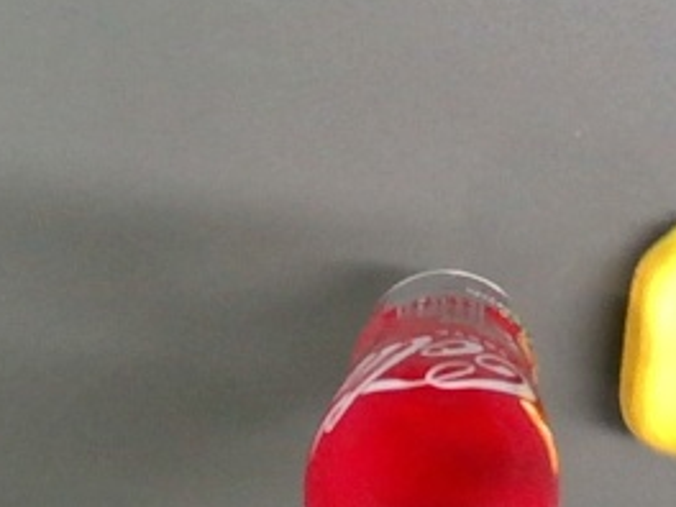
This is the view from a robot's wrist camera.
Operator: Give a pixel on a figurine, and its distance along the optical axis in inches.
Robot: There isn't a figurine in this view.
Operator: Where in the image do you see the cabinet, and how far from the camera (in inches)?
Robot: I don't see a cabinet.
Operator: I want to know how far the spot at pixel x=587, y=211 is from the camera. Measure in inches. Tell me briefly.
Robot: It's about 14.2 in away.
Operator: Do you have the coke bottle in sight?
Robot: yes
